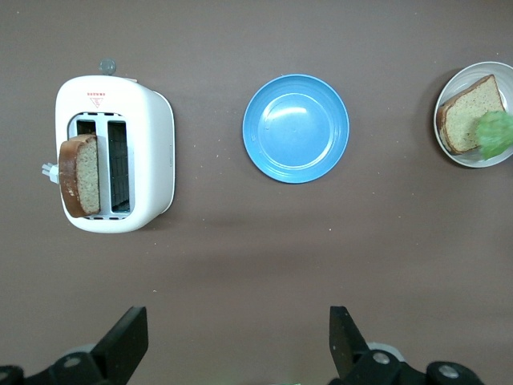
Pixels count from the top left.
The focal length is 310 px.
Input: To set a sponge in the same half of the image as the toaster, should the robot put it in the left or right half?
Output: left
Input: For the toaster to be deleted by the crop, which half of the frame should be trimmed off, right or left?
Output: left
